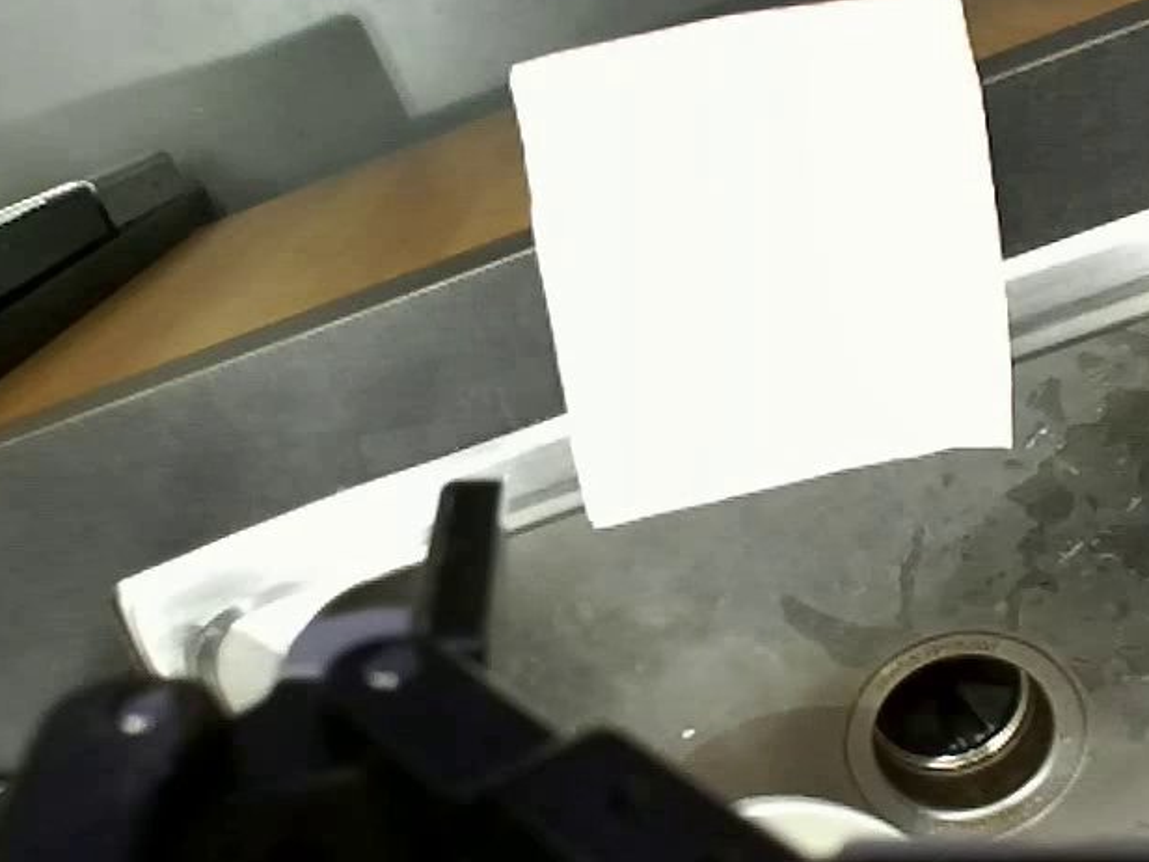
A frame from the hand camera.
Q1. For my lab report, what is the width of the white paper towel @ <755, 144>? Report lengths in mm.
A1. 142

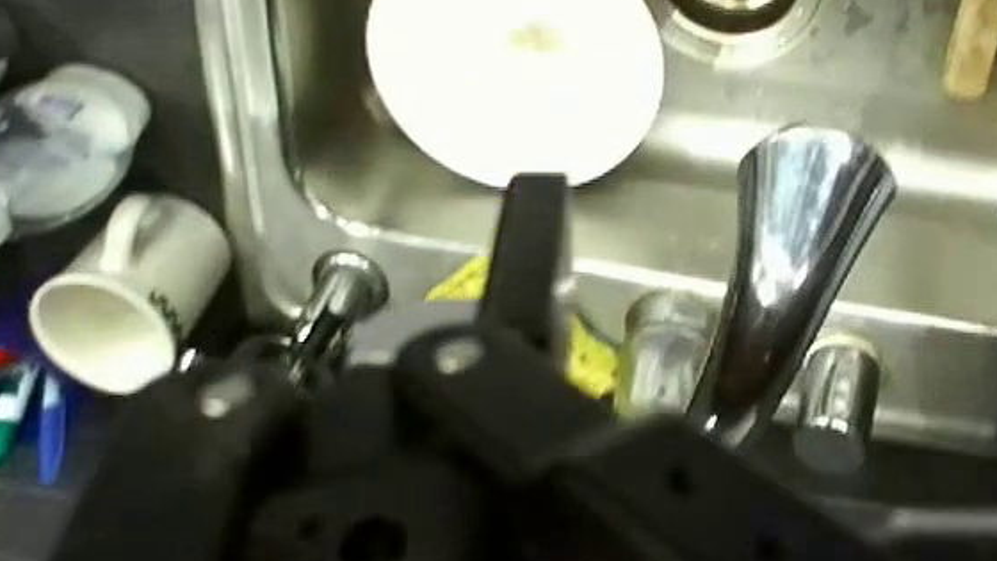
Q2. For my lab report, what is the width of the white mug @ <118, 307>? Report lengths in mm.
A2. 73

